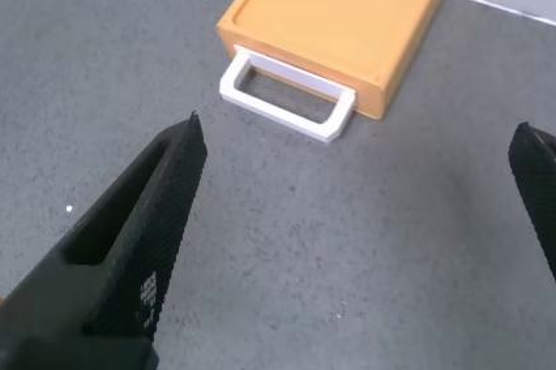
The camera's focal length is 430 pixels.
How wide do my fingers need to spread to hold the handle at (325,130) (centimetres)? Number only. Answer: 6.3
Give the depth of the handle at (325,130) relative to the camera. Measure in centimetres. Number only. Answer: 43.6
